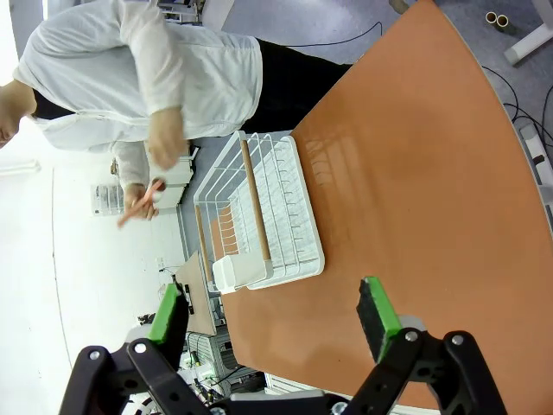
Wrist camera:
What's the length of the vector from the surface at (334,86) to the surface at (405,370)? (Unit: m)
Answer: About 0.582 m.
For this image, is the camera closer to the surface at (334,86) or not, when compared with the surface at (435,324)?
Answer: No.
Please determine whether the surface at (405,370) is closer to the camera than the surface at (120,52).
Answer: Yes.
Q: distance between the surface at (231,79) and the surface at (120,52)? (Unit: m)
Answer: About 0.265 m.
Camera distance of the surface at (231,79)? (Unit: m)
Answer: About 0.677 m.
